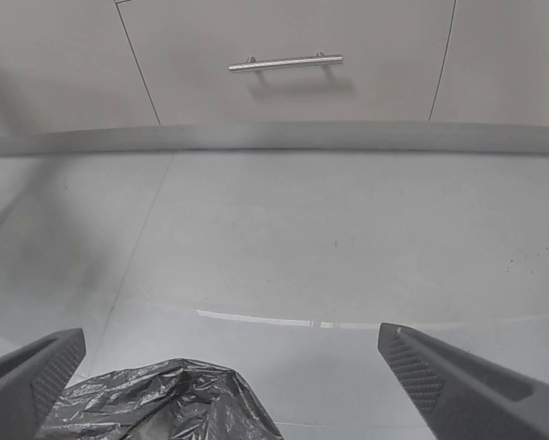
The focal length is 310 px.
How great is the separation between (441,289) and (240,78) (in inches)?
16.58

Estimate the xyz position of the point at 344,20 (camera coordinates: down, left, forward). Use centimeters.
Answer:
(-25.1, -9.8, 34.9)

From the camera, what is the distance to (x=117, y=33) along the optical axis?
36.8 cm

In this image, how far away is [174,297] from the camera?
43.7 cm

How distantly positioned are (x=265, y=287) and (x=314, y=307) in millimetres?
74

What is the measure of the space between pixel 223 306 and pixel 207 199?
8.05 inches

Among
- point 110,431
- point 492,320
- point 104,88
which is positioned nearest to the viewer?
point 110,431

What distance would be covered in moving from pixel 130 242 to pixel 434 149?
0.595 m

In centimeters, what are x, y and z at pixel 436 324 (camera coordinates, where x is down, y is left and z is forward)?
(14.1, -21.6, 39.1)

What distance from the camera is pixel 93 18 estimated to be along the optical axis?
0.345 m

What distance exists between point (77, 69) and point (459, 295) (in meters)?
0.691

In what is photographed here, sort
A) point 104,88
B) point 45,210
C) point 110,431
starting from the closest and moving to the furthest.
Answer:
1. point 110,431
2. point 104,88
3. point 45,210

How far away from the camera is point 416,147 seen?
1.891 feet

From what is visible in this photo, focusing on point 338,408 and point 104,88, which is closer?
point 338,408

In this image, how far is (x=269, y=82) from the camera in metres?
0.432

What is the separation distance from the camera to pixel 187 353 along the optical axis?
0.389m

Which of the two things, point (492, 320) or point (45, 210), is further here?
point (45, 210)

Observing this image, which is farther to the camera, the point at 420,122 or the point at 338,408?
the point at 420,122

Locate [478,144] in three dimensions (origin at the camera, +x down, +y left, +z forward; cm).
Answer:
(-13.4, -40.8, 55.3)

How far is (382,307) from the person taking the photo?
16.31 inches

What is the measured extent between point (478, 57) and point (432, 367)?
0.464 metres

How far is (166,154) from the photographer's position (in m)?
0.631

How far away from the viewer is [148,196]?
1.841 feet
